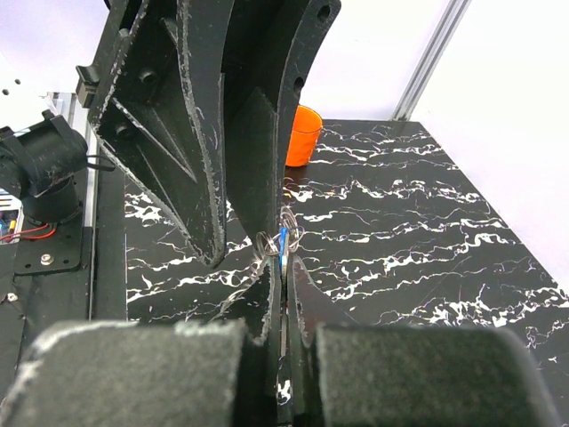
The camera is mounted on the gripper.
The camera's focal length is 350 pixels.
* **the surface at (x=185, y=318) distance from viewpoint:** 16.8 in.
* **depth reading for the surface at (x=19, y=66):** 23.8 in.
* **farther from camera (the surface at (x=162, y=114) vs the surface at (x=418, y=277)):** The surface at (x=418, y=277).
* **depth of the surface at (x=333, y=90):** 32.4 in.
